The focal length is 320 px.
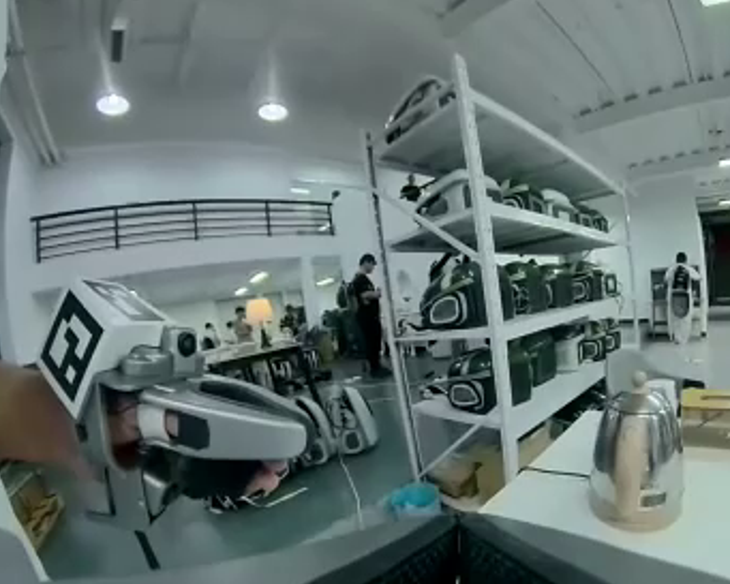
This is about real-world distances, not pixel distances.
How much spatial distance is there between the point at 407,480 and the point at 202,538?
3.549 feet

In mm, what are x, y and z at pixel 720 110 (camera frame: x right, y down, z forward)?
(3431, -2227, 1987)

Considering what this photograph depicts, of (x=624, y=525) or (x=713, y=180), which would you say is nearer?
(x=624, y=525)

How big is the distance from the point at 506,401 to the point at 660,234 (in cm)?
579.7

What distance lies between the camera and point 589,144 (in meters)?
3.261

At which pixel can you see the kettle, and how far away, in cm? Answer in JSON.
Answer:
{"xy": [636, 454], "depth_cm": 29.8}

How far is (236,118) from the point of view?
5.730 meters

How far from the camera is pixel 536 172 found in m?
1.765

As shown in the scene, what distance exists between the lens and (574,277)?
66.55 inches

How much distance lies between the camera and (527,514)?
0.410 metres

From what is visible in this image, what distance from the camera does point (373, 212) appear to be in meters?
1.516

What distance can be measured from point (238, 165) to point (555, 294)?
668.7 centimetres

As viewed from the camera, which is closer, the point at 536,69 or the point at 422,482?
the point at 422,482

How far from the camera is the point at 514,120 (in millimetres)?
1215

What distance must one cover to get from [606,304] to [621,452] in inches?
66.81

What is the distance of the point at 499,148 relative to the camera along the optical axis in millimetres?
1480

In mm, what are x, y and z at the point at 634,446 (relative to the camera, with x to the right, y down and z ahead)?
(359, 202, 304)

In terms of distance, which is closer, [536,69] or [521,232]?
[521,232]
